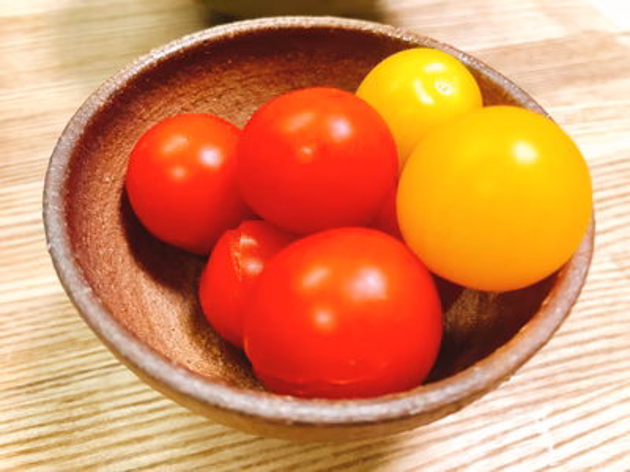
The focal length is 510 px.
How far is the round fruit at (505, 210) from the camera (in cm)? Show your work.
Edge pixels: (396, 198), (591, 198)
Physical span ≈ 3.4 cm
Span in the image = 591 - 396 = 195 px
Distance from the camera = focal length · physical span / span in the image = 510 · 3.4 / 195 = 8.9 cm
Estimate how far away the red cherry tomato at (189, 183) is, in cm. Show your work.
Edge pixels: (194, 113), (195, 253)
Physical span ≈ 3.0 cm
Span in the image = √((195 - 194)² + (253 - 113)²) = 140 px
Distance from the camera = focal length · physical span / span in the image = 510 · 3.0 / 140 = 10.9 cm
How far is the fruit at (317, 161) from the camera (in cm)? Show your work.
Edge pixels: (237, 161), (397, 161)
Physical span ≈ 3.1 cm
Span in the image = 397 - 237 = 160 px
Distance from the camera = focal length · physical span / span in the image = 510 · 3.1 / 160 = 9.9 cm
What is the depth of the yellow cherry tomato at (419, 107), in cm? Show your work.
Edge pixels: (356, 92), (482, 105)
Physical span ≈ 3.0 cm
Span in the image = √((482 - 356)² + (105 - 92)²) = 127 px
Distance from the camera = focal length · physical span / span in the image = 510 · 3.0 / 127 = 12.0 cm
